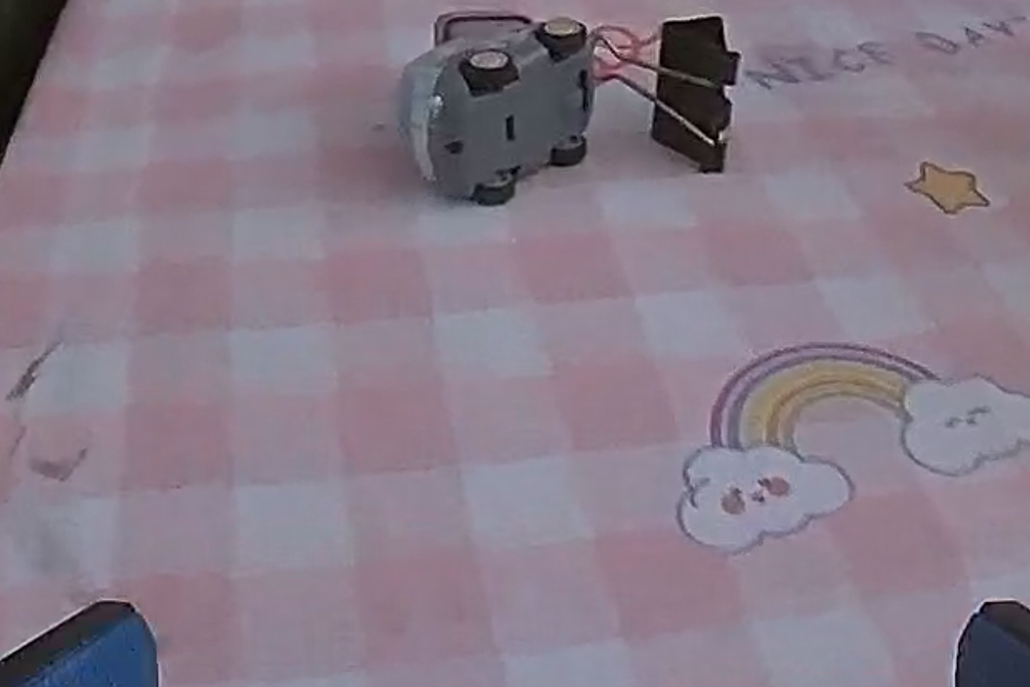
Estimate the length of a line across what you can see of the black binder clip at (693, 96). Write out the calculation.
Physical size: about 4.4 cm
Edges: (688, 160), (701, 16)
Apparent size = sqrt((701 - 688)^2 + (160 - 16)^2) = 145 px
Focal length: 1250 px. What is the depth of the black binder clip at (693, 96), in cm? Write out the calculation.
Distance from the camera = focal length * physical size / apparent size = 1250 * 4.4 / 145 = 37.9 cm
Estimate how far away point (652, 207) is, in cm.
36.1
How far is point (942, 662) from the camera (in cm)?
24.6
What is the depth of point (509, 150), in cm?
35.6
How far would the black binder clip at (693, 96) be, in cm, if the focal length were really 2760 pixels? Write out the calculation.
Distance from the camera = focal length * physical size / apparent size = 2760 * 4.4 / 145 = 83.8 cm
